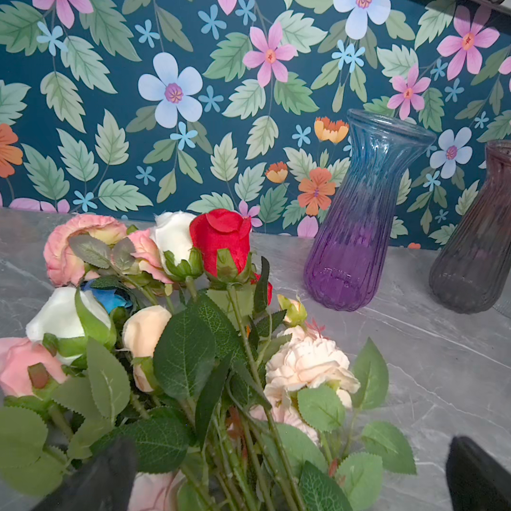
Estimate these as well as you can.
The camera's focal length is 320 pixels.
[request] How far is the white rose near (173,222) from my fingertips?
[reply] Approximately 23.6 centimetres
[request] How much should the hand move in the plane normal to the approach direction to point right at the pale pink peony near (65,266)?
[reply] Left 19.3 centimetres, down 3.1 centimetres
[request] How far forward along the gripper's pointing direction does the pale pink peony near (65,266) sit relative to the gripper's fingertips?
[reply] Approximately 19.0 centimetres
